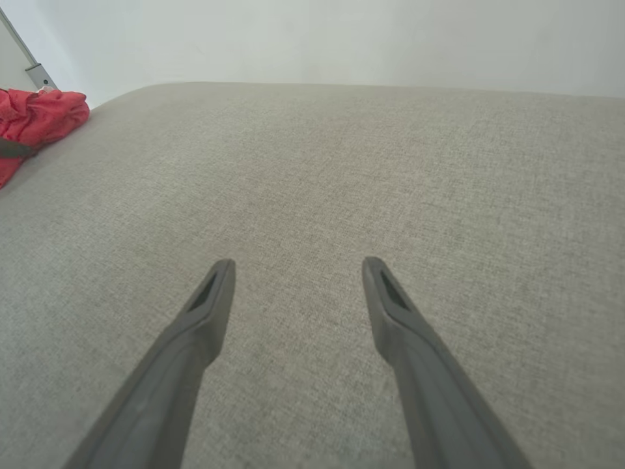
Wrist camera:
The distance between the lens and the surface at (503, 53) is 37.4 centimeters.
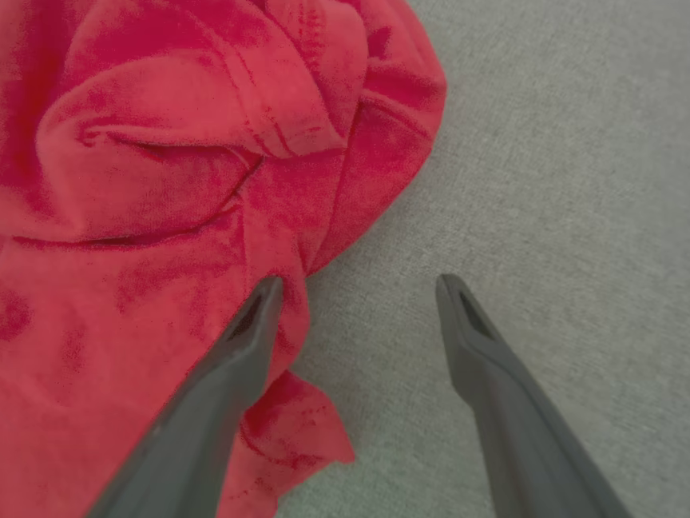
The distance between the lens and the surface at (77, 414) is 11.2 centimeters.
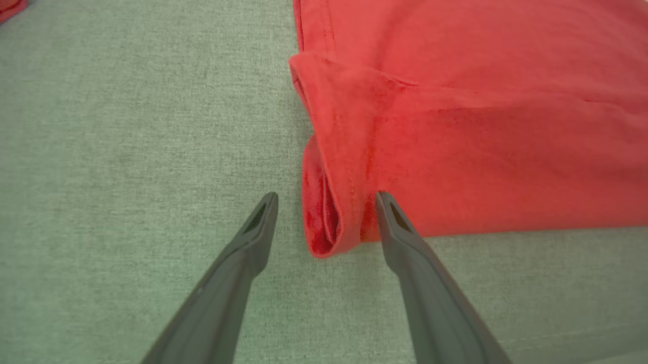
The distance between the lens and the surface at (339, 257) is 11.3 centimeters.
